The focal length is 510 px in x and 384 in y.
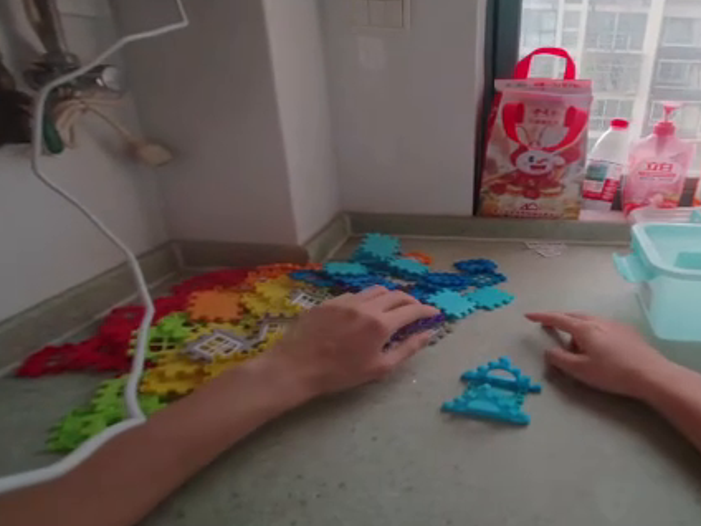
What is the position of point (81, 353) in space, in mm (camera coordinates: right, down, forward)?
(-243, 110, 623)

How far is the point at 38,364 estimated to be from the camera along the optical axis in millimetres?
615

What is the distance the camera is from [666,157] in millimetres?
702

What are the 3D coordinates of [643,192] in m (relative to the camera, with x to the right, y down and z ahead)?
(0.480, -0.149, 0.748)

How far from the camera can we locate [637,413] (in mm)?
401

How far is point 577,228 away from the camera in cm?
76.7

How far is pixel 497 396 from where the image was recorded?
415mm

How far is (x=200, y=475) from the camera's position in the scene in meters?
0.43

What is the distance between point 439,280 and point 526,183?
256 millimetres

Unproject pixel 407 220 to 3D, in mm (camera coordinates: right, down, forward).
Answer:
(97, -93, 870)

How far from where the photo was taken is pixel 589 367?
0.42 meters

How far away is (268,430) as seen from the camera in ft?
1.53

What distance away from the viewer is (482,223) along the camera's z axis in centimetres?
83.4
